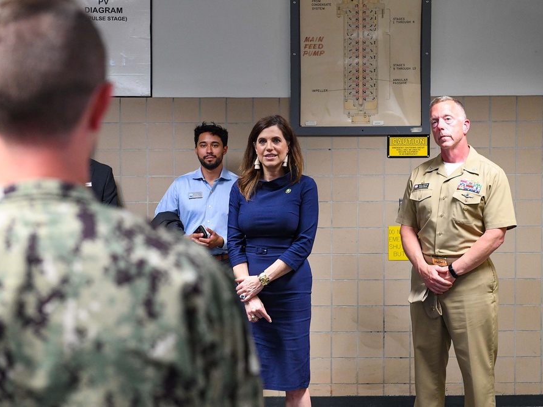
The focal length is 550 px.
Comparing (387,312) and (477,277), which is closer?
(477,277)

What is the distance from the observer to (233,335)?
0.65 metres

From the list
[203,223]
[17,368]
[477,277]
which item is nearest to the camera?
[17,368]

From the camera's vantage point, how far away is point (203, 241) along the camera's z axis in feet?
9.93

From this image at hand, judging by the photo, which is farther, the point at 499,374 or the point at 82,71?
the point at 499,374

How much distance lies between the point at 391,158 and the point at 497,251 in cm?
93

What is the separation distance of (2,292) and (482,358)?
8.35 ft

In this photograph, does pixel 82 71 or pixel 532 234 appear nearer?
pixel 82 71

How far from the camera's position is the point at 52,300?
580mm

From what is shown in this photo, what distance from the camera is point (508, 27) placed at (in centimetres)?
364

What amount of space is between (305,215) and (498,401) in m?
2.01

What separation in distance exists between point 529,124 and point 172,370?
363 centimetres

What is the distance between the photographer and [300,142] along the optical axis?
143 inches

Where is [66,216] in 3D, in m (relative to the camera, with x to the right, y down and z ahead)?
(-0.22, 0.01, 0.60)

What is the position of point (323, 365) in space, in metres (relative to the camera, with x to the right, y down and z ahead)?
(0.34, 1.07, 3.63)

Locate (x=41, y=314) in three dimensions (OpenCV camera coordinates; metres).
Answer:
(-0.24, 0.12, 0.58)

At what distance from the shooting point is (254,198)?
278 centimetres

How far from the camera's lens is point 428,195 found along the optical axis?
2.80m

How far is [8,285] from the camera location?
576mm

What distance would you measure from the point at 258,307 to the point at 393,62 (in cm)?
193

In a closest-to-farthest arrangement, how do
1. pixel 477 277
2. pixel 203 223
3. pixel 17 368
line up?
1. pixel 17 368
2. pixel 477 277
3. pixel 203 223

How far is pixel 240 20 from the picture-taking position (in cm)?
360

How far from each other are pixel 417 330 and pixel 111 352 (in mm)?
2485
